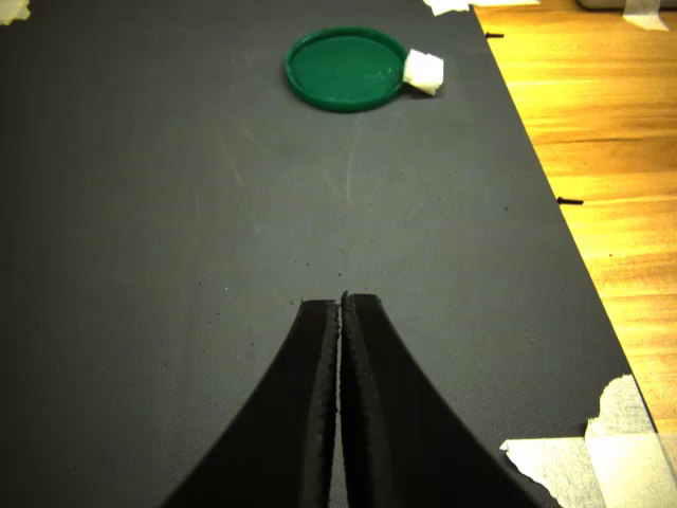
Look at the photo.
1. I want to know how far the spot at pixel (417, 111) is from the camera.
Estimated at 36.1 cm.
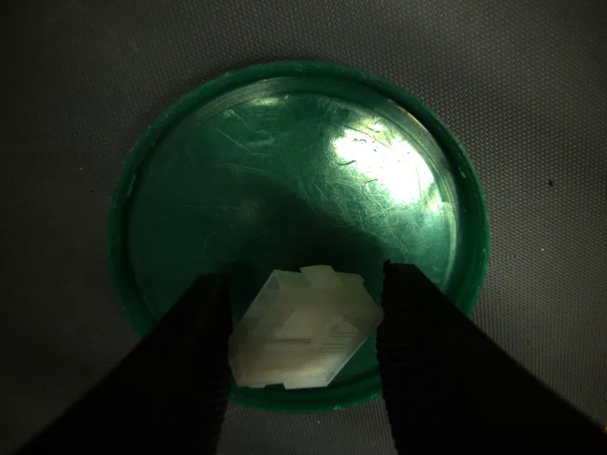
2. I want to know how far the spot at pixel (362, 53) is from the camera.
Estimated at 12.4 cm.
